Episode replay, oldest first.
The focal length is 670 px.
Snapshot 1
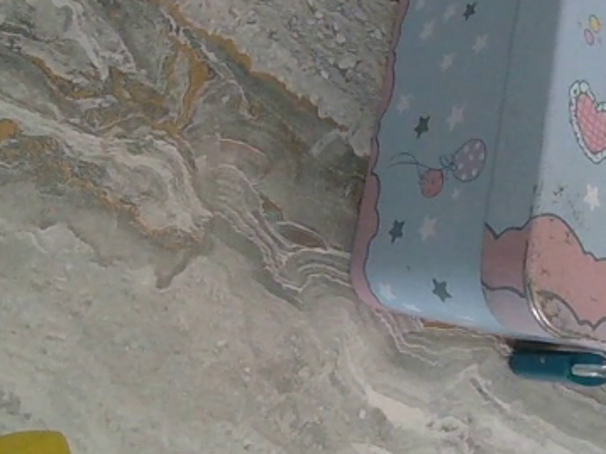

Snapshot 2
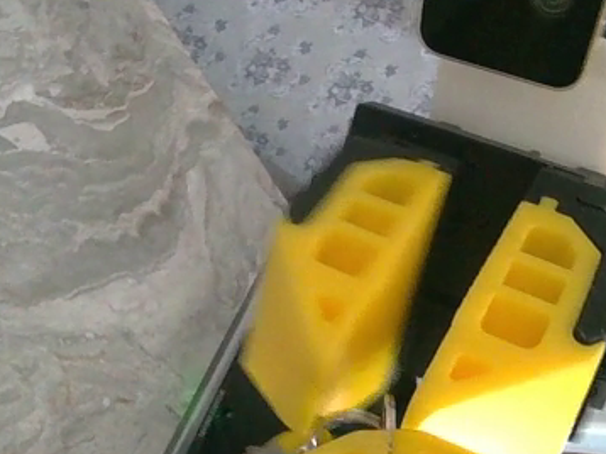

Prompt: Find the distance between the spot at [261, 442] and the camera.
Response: Roughly 0.447 m

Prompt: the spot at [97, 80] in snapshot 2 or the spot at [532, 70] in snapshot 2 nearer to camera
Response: The spot at [532, 70] in snapshot 2

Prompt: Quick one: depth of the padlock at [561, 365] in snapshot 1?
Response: Roughly 0.213 m

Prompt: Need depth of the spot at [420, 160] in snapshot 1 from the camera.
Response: Roughly 0.180 m

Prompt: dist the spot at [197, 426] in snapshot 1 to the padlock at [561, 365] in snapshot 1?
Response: Roughly 0.118 m

